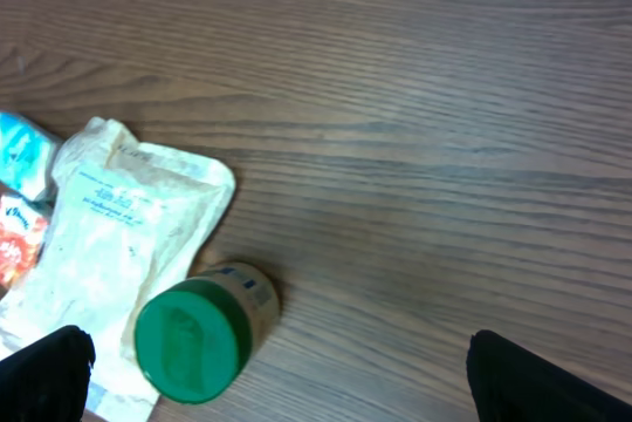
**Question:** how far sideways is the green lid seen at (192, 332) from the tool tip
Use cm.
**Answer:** Left: 5.2 centimetres

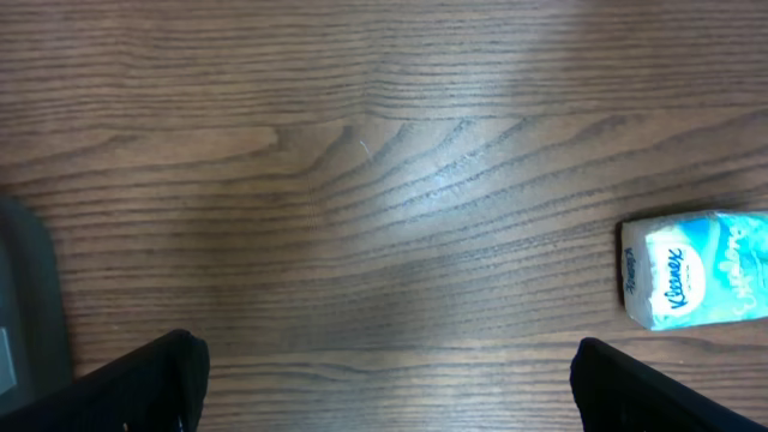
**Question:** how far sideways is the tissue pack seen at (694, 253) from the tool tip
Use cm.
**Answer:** Right: 14.9 centimetres

